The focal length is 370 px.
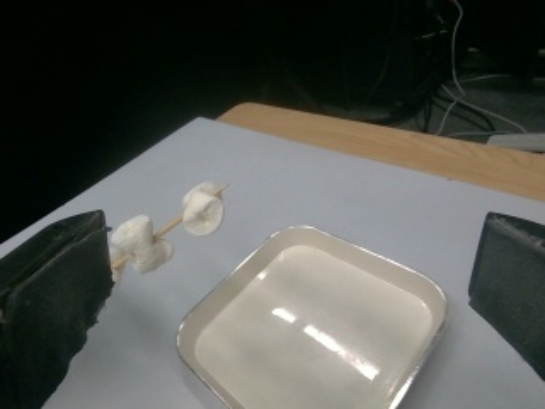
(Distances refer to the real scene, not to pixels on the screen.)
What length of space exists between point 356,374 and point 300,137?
0.35 metres

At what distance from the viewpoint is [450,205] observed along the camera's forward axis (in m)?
0.33

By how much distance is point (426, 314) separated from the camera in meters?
0.26

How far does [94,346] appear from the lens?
297 mm

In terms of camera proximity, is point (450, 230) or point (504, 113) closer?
point (450, 230)

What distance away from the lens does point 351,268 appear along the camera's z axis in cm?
30.1

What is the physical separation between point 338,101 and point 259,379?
1480mm

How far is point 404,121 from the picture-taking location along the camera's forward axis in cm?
157.3

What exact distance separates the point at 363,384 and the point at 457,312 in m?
0.08

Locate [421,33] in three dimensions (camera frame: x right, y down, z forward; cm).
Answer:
(60.7, -70.1, 154.2)

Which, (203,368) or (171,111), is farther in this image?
(171,111)

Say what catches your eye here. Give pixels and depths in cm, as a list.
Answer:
- tray (317, 326): 26.8 cm
- marshmallows (201, 208): 17.0 cm

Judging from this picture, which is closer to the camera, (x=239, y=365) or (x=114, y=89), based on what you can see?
(x=239, y=365)

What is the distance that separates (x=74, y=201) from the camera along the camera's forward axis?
488 millimetres

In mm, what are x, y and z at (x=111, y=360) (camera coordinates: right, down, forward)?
(-127, 123, 283)

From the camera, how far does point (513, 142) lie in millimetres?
1319

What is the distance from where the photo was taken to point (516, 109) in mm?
1511
